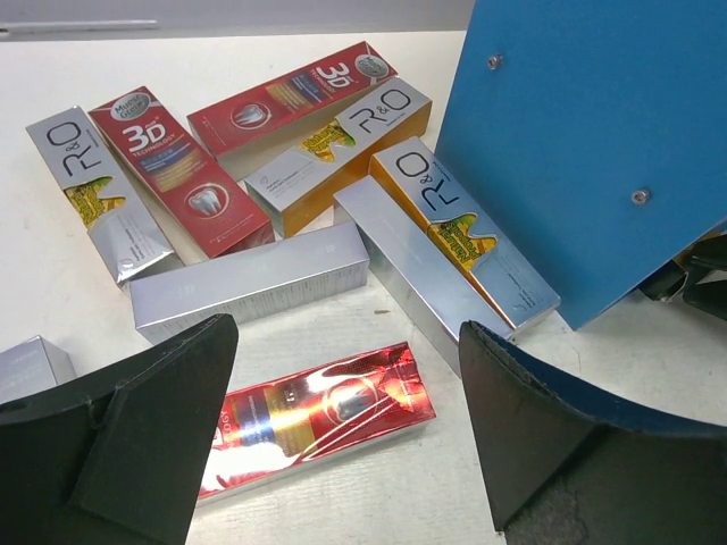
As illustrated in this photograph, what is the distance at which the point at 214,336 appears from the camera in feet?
0.427

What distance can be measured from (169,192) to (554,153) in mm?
285

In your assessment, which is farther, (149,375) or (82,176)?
(82,176)

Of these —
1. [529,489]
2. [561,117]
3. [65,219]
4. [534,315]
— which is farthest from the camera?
[65,219]

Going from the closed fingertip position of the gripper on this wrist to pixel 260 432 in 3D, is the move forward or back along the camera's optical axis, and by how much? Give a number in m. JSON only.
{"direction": "forward", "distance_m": 0.123}

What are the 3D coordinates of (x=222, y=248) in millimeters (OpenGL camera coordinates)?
(-103, 22, -329)

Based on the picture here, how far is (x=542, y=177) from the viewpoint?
1.011 ft

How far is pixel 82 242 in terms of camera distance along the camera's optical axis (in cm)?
37.0

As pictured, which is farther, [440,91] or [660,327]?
[440,91]

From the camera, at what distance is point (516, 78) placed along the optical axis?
28.8 cm

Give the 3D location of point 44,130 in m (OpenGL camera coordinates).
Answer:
(-0.268, 0.125, -0.374)

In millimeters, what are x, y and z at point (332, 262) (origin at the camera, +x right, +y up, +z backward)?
(-21, 11, -324)

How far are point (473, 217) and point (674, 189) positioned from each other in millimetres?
145

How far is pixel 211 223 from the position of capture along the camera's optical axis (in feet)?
1.114

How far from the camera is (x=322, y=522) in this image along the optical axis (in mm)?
285

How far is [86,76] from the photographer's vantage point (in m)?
0.462

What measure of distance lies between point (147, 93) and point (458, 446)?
1.304ft

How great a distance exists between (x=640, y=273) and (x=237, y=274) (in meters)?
0.263

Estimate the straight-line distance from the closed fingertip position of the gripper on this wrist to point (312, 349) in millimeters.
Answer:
195

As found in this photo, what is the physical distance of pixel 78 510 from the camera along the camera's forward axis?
0.227 feet

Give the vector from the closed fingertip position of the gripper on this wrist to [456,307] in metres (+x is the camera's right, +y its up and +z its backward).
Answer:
(0.071, -0.004, -0.164)

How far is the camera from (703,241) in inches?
12.64

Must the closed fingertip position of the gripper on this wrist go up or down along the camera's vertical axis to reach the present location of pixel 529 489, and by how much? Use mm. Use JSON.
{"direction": "down", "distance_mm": 25}

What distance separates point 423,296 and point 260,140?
198 millimetres

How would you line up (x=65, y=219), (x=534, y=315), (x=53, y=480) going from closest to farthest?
(x=53, y=480) < (x=534, y=315) < (x=65, y=219)

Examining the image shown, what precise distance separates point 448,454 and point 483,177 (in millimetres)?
216

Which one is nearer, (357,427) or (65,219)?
(357,427)
